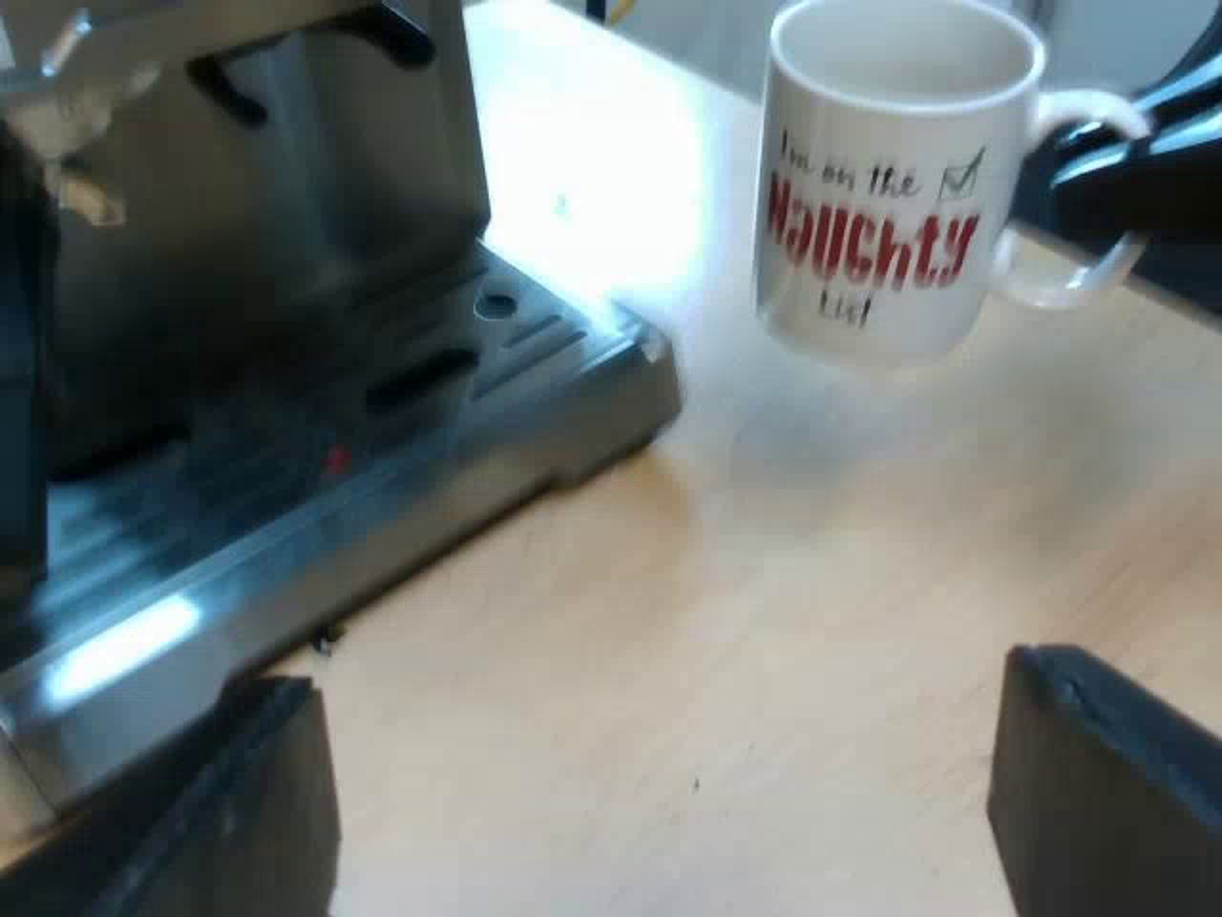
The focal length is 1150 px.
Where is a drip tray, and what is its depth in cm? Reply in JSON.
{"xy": [231, 530], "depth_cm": 39.7}
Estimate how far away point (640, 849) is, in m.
0.38
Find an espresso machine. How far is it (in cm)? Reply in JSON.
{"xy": [281, 383], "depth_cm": 45.5}
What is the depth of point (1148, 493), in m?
0.53
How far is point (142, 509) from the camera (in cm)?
40.1
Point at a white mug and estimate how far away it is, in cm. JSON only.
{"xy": [884, 209], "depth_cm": 34.2}
